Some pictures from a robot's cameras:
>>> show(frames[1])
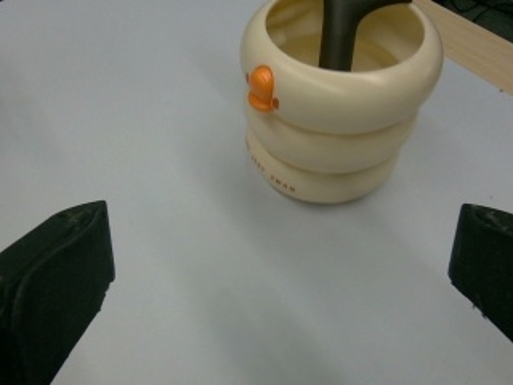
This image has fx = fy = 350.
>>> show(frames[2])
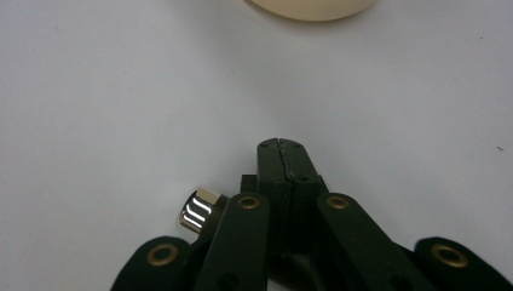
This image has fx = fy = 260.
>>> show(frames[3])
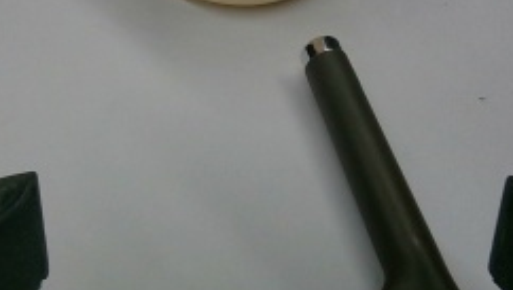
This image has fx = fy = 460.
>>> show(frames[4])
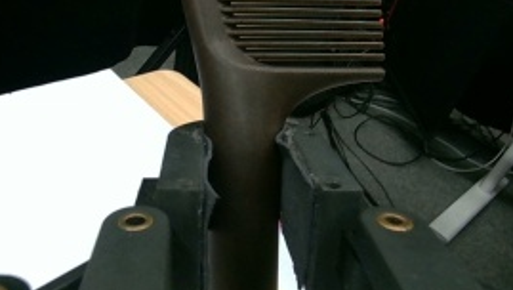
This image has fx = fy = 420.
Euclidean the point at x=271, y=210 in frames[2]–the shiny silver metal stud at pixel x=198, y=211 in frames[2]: 2.6 cm
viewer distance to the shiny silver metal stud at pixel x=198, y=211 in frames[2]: 8.6 cm
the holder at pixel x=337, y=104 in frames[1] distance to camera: 15.6 cm
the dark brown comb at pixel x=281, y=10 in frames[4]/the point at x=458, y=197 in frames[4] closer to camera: the dark brown comb at pixel x=281, y=10 in frames[4]
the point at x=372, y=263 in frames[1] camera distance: 20.7 cm
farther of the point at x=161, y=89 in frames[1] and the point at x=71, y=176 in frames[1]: the point at x=161, y=89 in frames[1]
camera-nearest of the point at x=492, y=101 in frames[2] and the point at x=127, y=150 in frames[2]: the point at x=127, y=150 in frames[2]
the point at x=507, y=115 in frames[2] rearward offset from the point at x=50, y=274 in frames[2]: 4.2 cm
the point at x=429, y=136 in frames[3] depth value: 19.5 cm
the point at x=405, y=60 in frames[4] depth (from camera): 169.8 cm
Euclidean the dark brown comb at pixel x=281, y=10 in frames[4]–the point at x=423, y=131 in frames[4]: 162.1 cm
